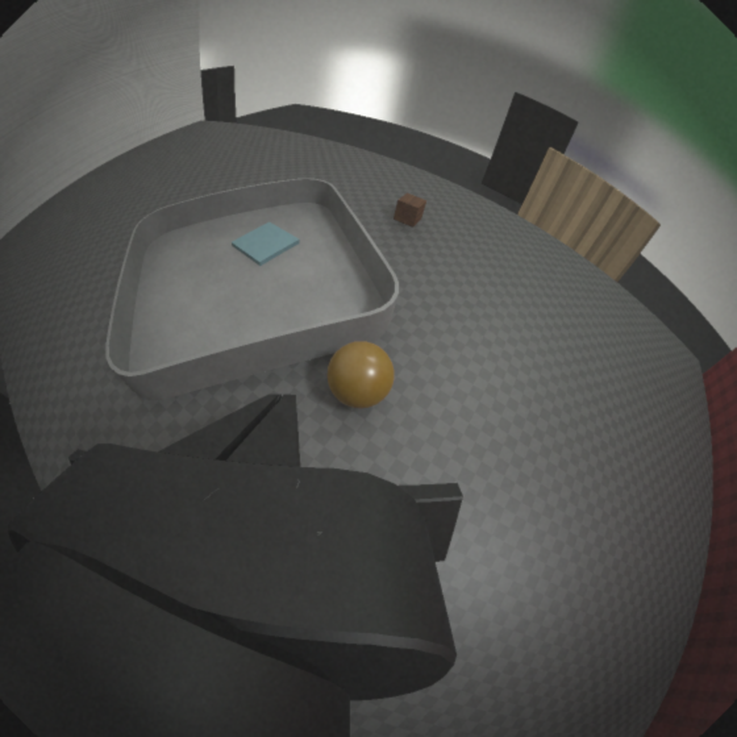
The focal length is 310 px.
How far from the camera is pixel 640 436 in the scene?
0.226m

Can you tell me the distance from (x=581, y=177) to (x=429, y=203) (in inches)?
74.08

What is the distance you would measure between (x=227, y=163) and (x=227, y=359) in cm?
42.4

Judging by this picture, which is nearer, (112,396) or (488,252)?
(112,396)

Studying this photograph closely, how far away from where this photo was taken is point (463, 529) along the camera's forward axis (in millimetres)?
172

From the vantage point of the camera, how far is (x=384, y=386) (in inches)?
7.19

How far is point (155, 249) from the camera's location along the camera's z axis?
0.266 m

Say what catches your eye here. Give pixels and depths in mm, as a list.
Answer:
- ball (361,374): 175 mm
- tile (265,244): 274 mm
- block (409,209): 317 mm
- tray (240,296): 242 mm

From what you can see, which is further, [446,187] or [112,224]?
[446,187]

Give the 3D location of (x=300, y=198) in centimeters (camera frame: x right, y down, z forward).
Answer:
(-8.2, -20.6, 32.7)

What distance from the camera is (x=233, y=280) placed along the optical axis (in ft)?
0.823

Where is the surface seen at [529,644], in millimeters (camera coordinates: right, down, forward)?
(109, 187, 128)

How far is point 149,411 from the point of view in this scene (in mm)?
182

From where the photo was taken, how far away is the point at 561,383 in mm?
244

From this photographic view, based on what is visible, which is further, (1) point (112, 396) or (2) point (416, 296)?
(2) point (416, 296)

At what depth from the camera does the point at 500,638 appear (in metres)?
0.132

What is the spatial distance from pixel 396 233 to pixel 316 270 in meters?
0.114

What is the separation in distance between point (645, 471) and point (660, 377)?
16.2 centimetres
